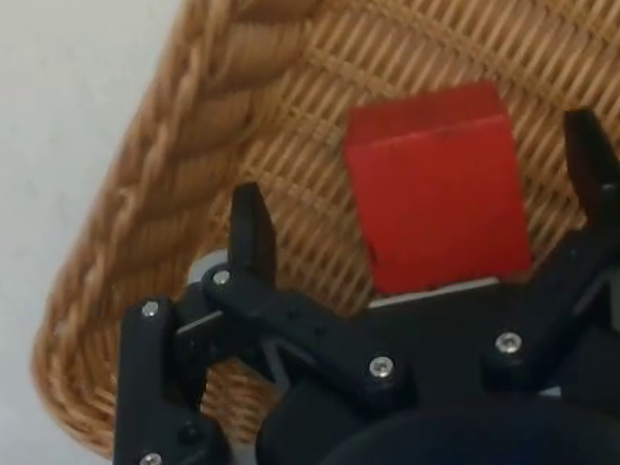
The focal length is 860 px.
From the camera's viewpoint, the farther of the spot at (206,56) and the spot at (60,88) is the spot at (60,88).
From the camera's viewpoint, the farther of the spot at (313,268) and the cube near (437,185) is the spot at (313,268).
From the camera's viewpoint, the farther of the spot at (10,344) and the spot at (452,30) is the spot at (10,344).
The distance of the spot at (24,343) from the cube near (437,185) is about 20.2cm.
In this image, the depth of the spot at (95,100) is roughly 32.8cm.
